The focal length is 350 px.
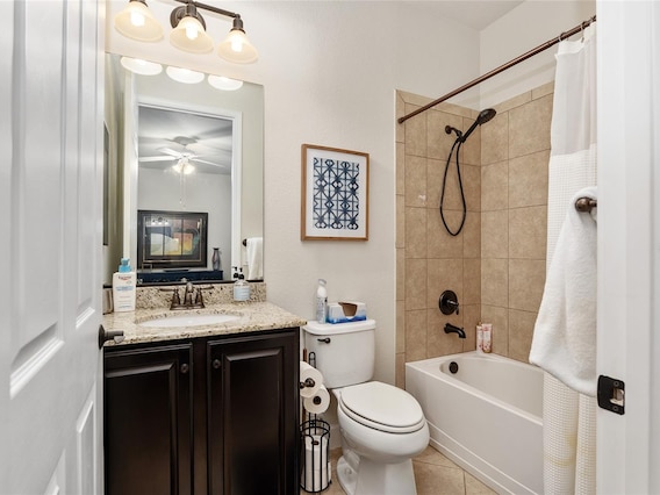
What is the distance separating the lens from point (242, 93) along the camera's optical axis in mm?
1863

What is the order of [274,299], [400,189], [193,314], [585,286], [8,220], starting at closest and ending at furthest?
[8,220] → [585,286] → [193,314] → [274,299] → [400,189]

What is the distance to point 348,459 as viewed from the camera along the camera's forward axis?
192cm

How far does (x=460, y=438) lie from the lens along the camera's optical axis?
6.41 feet

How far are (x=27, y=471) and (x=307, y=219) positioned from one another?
66.6 inches

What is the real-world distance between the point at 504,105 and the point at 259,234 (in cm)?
194

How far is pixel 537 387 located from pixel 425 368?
0.68 m

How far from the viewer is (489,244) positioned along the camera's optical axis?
255 centimetres

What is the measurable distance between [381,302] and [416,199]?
743 mm

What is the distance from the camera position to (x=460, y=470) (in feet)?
6.33

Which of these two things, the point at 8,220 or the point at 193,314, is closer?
the point at 8,220

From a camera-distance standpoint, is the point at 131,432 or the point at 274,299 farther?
the point at 274,299

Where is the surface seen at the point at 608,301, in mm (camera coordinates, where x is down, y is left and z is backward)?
(90, -465, -579)

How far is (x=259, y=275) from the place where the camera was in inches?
74.8

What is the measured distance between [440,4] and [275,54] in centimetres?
126

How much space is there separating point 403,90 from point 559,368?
2.03 m

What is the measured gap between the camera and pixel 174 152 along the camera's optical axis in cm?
175

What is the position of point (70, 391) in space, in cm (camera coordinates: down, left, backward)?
(25, 45, -60)

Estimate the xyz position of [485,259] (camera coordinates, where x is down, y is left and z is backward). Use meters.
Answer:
(0.09, -1.16, -2.59)

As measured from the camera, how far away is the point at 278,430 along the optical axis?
4.64 ft

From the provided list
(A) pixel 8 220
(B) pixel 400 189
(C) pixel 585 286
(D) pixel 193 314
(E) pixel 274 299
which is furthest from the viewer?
(B) pixel 400 189

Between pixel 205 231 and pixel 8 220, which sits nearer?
pixel 8 220

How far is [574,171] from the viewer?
4.45 ft
